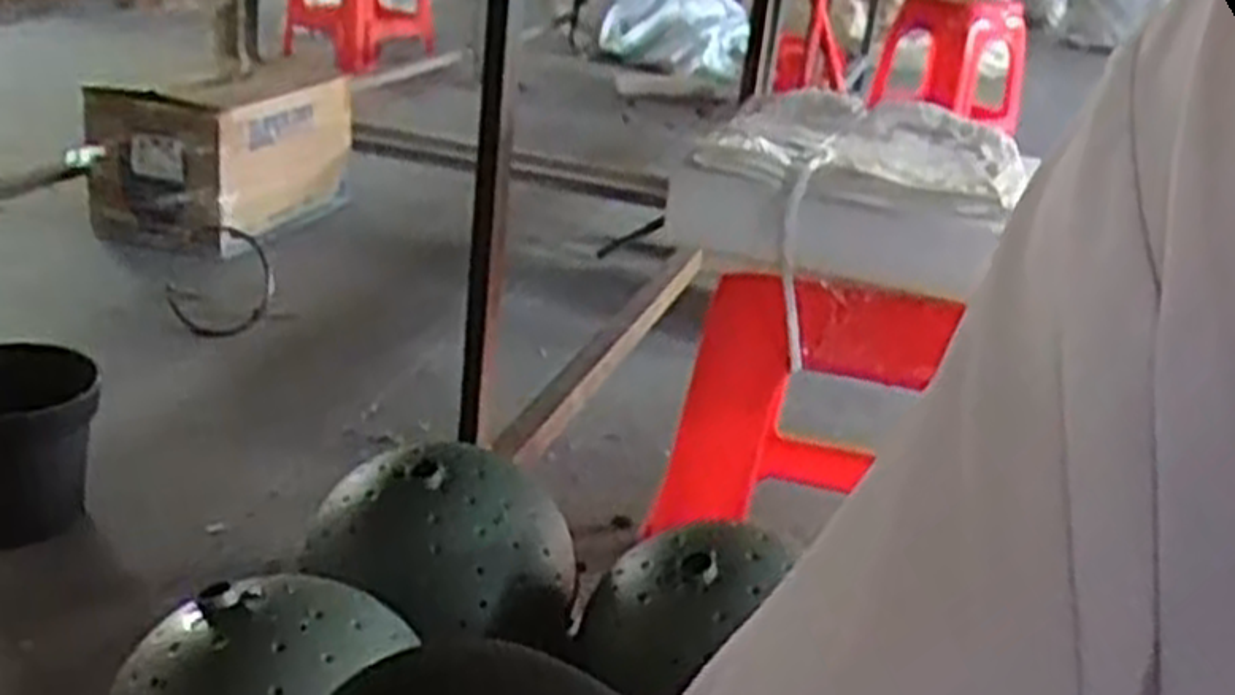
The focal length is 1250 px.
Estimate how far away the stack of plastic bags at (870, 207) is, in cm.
106.6
